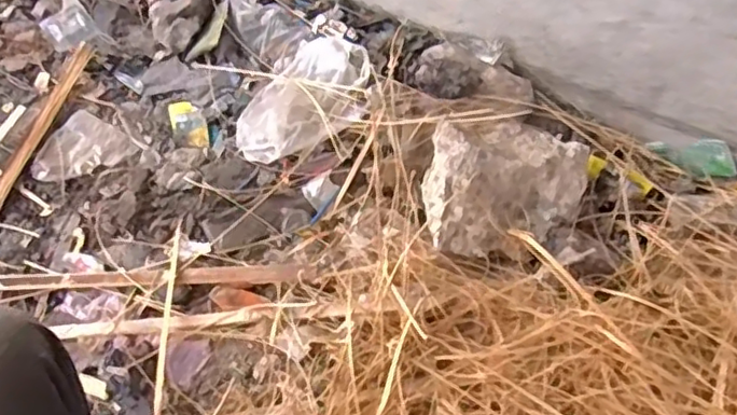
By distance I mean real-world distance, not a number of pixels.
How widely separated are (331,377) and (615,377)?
13.28 inches

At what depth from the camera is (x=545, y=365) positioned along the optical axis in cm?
83.5

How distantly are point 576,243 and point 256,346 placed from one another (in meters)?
0.425

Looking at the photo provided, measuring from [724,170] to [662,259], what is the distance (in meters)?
0.205

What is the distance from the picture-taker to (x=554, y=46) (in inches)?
40.59

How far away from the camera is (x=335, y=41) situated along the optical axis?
3.572 ft

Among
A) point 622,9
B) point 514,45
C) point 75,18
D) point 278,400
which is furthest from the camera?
point 75,18

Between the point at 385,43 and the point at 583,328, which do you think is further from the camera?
the point at 385,43

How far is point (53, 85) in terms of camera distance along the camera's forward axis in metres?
1.084

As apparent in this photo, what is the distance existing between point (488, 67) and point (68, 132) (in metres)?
0.666

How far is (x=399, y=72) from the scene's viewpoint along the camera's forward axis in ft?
3.447

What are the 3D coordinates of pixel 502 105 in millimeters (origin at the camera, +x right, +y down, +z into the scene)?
(202, -156, 1042)

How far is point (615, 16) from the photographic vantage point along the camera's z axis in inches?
37.16

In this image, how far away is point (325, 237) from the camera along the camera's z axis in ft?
3.146

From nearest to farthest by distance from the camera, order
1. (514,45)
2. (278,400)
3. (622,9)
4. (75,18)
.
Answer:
(278,400), (622,9), (514,45), (75,18)

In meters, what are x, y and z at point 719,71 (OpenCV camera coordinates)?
(0.467, -0.182, 0.933)

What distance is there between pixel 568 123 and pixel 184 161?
59.6cm

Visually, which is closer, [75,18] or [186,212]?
[186,212]

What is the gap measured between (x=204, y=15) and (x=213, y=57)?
83mm

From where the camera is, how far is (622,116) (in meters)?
1.050

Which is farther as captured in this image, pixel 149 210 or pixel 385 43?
pixel 385 43

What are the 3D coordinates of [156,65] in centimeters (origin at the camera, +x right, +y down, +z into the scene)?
(-36.4, -24.4, 113.5)

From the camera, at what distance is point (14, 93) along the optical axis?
108.0 cm
